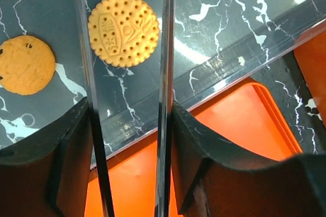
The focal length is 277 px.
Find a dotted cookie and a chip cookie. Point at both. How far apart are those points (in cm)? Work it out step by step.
Dotted cookie: at (124, 30), depth ≈ 18.1 cm
Chip cookie: at (23, 65), depth ≈ 18.9 cm
Difference across the image ≈ 7.3 cm
Depth difference = 18.9 - 18.1 = 0.8 cm
Total distance = sqrt(difference across the image^2 + depth difference^2) = sqrt(7.3^2 + 0.8^2) = 7.3 cm
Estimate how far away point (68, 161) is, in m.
0.089
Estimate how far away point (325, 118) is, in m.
0.216
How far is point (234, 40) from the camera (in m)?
0.202
